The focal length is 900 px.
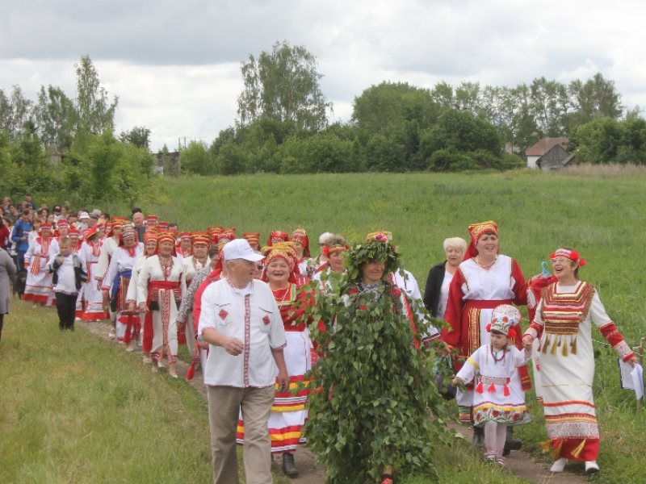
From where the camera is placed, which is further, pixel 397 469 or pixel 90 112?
pixel 90 112

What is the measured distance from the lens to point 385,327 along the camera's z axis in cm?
653

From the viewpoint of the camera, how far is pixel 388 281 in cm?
681

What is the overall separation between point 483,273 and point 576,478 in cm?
203

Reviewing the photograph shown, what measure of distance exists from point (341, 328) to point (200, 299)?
3.56 ft

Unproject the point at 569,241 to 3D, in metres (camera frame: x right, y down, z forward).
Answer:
(6.19, -0.01, 22.48)

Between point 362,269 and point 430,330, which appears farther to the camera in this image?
point 430,330

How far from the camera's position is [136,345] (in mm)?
14555

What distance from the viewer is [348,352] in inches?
256

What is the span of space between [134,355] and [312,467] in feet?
20.1

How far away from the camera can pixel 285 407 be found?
25.9 ft

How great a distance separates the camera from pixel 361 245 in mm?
6684

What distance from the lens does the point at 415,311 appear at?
696 cm

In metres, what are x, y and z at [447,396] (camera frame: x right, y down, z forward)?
(1.27, 1.57, 9.11)

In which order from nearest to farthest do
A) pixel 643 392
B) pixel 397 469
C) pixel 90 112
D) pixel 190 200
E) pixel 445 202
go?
pixel 397 469
pixel 643 392
pixel 445 202
pixel 190 200
pixel 90 112

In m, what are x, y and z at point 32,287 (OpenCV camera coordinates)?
(-6.40, 1.01, 19.78)

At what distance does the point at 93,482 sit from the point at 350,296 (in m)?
2.52

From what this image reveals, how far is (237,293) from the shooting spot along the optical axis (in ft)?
21.5

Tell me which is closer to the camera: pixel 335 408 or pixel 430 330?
pixel 335 408

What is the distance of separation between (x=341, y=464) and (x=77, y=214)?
58.1 feet

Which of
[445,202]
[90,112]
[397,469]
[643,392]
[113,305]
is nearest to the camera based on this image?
[397,469]

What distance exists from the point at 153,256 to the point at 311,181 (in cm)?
3675

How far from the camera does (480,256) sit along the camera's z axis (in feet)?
27.7
